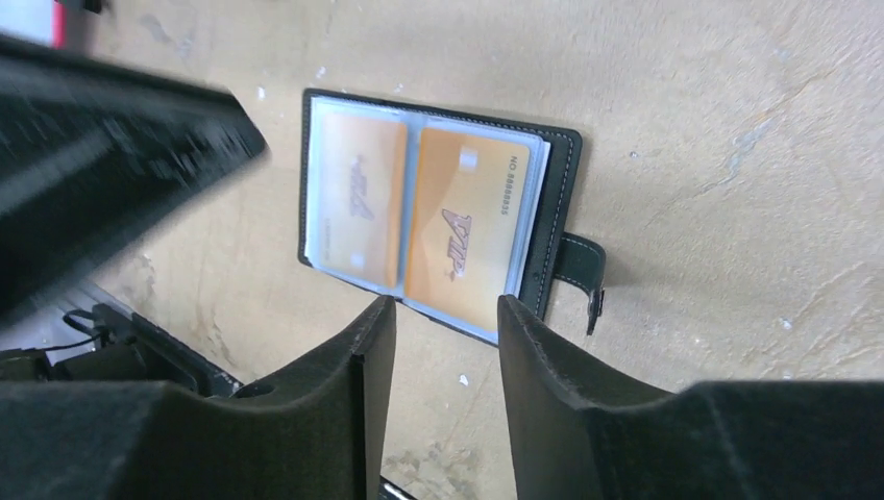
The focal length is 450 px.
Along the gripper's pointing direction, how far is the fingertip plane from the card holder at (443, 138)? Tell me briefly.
The approach-axis offset between the TCP and the card holder at (443, 138) is 3.6 inches.
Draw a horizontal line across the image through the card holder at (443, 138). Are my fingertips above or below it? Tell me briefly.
In the image, the fingertips are below the card holder at (443, 138).
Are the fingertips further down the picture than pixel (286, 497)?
No.
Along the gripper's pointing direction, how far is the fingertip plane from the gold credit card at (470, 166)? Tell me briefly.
The approach-axis offset between the TCP and the gold credit card at (470, 166) is 3.0 inches.
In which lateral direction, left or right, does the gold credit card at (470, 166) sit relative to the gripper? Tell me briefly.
With the gripper as reference, the gold credit card at (470, 166) sits to the right.
